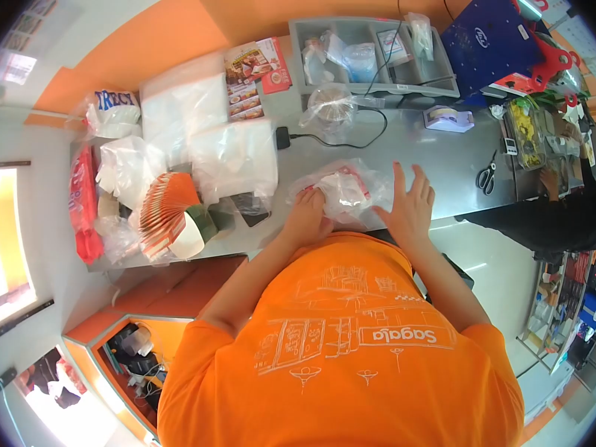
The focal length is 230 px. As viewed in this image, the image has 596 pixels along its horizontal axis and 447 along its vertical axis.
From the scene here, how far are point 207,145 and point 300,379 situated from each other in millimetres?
610

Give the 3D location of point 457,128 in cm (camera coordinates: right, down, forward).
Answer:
(49.9, -30.1, 53.9)

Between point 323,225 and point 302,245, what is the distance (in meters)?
0.069

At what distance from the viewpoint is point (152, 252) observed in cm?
45.2

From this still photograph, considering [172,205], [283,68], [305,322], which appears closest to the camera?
[305,322]

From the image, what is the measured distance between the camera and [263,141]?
61.2 centimetres

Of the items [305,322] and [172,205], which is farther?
[172,205]

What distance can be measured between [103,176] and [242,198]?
60.5 cm

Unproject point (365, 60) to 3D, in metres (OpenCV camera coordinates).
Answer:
(0.170, -0.409, 0.447)

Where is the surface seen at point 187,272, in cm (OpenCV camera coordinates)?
(-77.5, 34.2, 143.9)

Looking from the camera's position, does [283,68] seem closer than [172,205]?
No

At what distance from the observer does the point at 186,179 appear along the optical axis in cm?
60.8

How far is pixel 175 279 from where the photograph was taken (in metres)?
1.350

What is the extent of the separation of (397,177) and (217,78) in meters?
0.573

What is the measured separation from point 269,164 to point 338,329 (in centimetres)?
50.7

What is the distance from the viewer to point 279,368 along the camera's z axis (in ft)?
0.660

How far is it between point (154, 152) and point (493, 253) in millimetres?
3218

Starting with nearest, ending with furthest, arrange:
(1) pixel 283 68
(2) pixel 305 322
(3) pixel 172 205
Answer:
(2) pixel 305 322 < (3) pixel 172 205 < (1) pixel 283 68

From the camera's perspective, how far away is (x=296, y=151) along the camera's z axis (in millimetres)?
942

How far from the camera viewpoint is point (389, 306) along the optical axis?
26.9 centimetres

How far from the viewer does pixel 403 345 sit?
19.9 cm

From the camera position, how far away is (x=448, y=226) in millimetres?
1451
